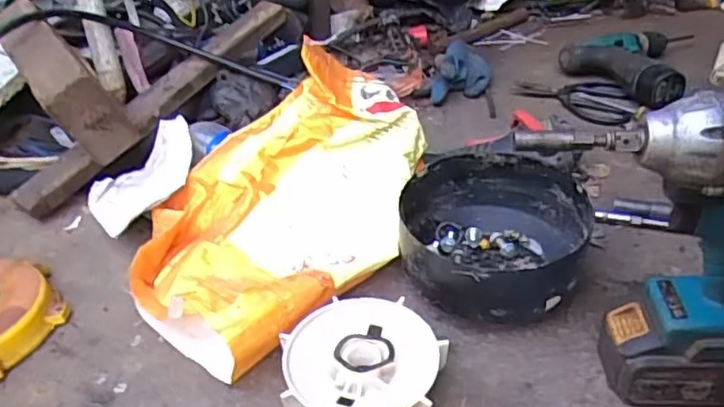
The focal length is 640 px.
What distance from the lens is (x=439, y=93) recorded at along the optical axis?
0.94 metres

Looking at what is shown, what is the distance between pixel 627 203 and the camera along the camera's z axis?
692 millimetres

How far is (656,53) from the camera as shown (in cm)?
104.1

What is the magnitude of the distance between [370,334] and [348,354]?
32 mm

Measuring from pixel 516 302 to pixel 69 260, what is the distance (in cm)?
48.1

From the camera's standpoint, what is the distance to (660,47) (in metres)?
1.04

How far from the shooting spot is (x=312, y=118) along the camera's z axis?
2.363 ft

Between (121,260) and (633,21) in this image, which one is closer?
(121,260)

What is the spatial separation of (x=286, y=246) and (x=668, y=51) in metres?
0.77

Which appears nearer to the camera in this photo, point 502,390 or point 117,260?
point 502,390

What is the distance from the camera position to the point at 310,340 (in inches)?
21.35

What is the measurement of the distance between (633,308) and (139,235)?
0.52 m

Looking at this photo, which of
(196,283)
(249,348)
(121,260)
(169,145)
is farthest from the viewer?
(169,145)

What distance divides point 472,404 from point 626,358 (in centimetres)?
12.5

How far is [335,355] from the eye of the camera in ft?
1.72

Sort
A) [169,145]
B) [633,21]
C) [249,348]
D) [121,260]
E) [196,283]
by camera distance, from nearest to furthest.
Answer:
1. [249,348]
2. [196,283]
3. [121,260]
4. [169,145]
5. [633,21]

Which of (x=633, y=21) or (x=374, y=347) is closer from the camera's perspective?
(x=374, y=347)

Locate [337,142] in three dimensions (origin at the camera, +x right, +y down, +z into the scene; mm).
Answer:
(-27, -67, 699)

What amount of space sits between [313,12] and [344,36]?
71mm

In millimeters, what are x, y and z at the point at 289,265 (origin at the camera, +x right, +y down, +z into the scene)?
(-73, 62, 638)

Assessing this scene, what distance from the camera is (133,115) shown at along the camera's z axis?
821 mm

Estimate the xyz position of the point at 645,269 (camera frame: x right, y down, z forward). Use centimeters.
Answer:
(28.3, 6.6, 63.4)

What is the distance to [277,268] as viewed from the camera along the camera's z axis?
0.64 meters
